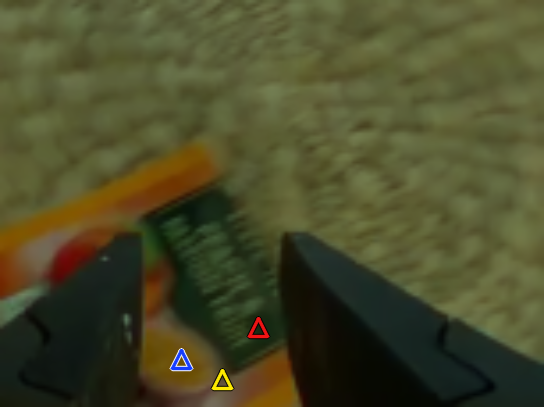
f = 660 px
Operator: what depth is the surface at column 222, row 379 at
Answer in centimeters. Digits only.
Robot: 15.0
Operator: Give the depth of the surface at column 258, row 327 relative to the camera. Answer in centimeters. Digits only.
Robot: 15.9
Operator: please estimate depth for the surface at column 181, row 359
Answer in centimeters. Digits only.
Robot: 14.8
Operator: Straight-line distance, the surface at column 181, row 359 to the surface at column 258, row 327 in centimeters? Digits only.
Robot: 2.1
